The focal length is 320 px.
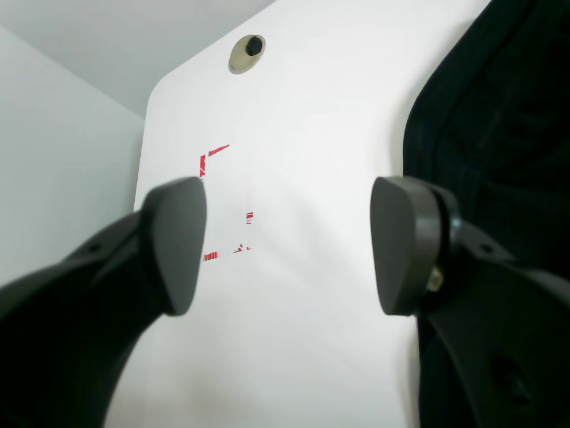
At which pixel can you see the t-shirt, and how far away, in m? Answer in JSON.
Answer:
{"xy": [551, 118], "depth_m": 0.222}

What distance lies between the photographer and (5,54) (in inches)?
23.45

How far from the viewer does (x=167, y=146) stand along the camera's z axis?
1.720ft

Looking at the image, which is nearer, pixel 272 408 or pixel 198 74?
pixel 272 408

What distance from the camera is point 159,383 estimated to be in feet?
1.189

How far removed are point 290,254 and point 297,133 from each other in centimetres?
14.2

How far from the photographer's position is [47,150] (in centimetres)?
61.6

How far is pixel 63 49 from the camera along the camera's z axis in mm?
645

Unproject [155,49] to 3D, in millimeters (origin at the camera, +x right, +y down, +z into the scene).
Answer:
(-254, -324, 645)

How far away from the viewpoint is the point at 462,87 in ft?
0.885

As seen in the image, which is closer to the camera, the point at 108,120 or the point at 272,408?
the point at 272,408

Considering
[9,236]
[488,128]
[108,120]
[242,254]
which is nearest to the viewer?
[488,128]

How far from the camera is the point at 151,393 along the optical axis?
1.194ft

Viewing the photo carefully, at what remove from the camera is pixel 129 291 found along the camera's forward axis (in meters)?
0.079

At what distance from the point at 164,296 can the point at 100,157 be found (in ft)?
2.359

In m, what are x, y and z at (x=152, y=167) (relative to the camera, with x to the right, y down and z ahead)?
(-0.214, -0.074, 0.531)

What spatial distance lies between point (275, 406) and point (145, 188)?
386 millimetres

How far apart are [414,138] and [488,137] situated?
0.189 feet
